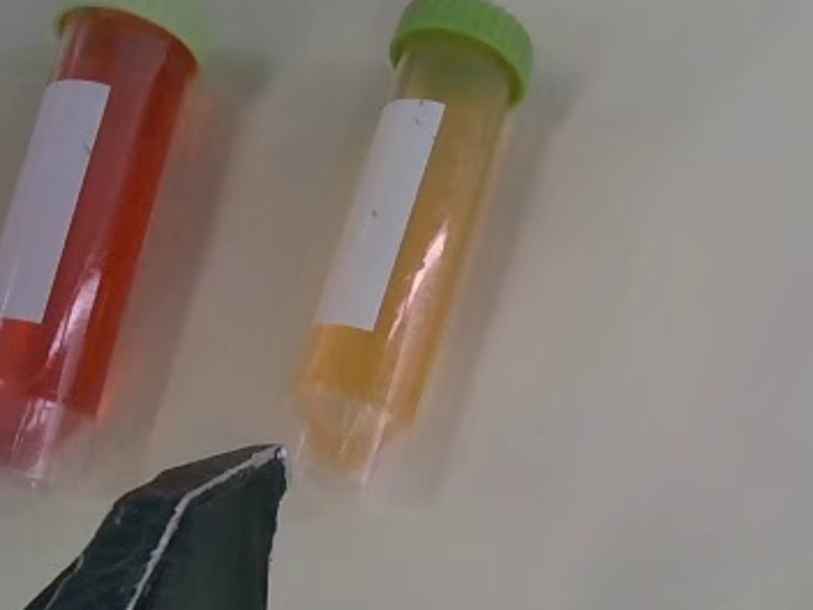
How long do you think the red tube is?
about 11cm

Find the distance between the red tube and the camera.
about 20cm

